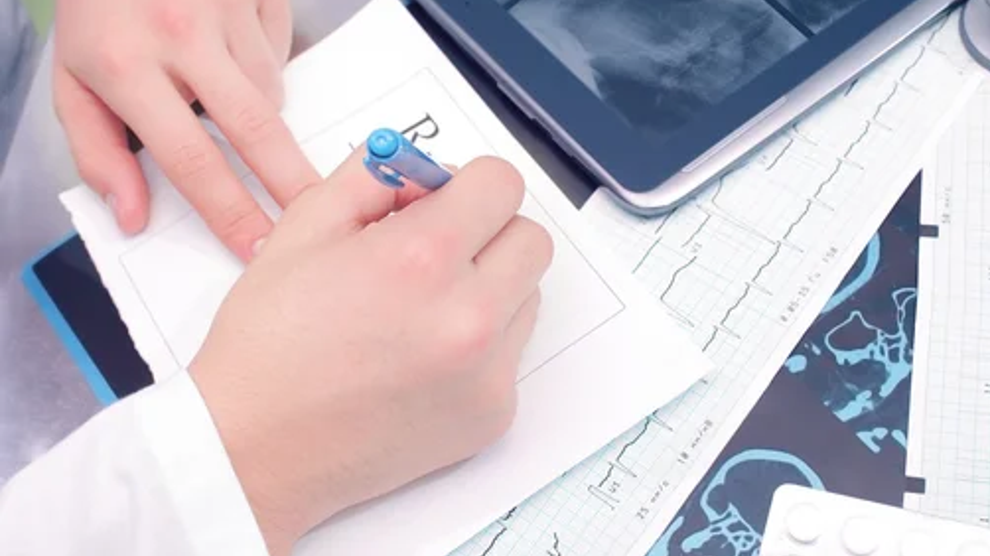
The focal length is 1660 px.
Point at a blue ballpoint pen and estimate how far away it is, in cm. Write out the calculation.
Location: (401, 162)
Edge pixels: (365, 144), (446, 182)
Span in the image = √((446 − 365)² + (182 − 144)²) = 89 px
Physical span ≈ 2.5 cm
Depth = focal length × physical span ÷ span in the image = 1660 × 2.5 ÷ 89 = 46.6 cm
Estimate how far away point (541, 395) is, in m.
0.510
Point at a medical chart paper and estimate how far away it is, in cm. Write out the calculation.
Location: (561, 359)
Edge pixels: (288, 69), (549, 478)
Span in the image = √((549 − 288)² + (478 − 69)²) = 485 px
Physical span ≈ 15.2 cm
Depth = focal length × physical span ÷ span in the image = 1660 × 15.2 ÷ 485 = 52.0 cm
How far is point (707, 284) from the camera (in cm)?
53.0
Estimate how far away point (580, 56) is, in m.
0.555
